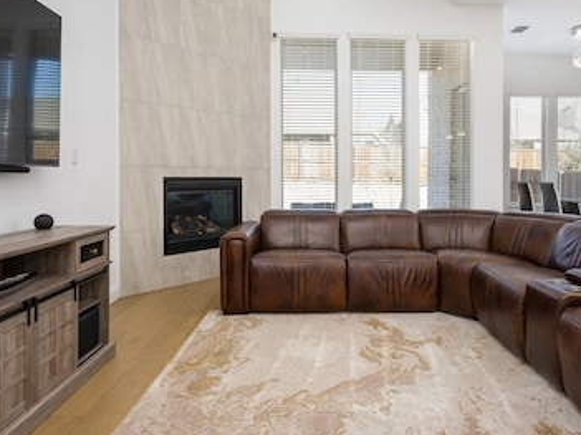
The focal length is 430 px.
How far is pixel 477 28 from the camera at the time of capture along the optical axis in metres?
5.18

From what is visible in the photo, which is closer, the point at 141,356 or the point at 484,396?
the point at 484,396

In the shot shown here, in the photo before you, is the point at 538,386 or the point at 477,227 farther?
the point at 477,227

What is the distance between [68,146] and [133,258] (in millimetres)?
1305

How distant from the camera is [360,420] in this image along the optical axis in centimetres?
196

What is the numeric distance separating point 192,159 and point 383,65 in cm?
271

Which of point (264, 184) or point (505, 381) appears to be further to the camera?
point (264, 184)

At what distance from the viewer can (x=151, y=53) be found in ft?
13.7

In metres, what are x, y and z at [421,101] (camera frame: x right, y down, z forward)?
(1.73, -1.53, 5.36)

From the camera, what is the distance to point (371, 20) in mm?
5217

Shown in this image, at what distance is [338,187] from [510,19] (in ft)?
11.6

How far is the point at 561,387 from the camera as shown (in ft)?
6.84

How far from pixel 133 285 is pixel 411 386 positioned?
2.87 m

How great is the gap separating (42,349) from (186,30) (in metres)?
3.44

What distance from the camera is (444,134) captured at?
5.40 metres

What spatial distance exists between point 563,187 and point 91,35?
823 cm

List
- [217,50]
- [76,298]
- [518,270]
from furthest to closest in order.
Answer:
[217,50]
[518,270]
[76,298]

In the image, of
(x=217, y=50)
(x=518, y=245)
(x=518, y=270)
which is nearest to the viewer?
(x=518, y=270)

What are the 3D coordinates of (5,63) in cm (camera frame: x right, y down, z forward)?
(-145, -80, 228)

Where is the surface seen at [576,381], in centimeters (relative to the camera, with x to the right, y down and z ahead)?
(130, 73, 189)

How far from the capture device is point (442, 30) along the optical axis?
17.1 feet

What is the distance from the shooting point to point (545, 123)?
7.74 meters

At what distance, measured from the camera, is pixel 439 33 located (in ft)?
17.1
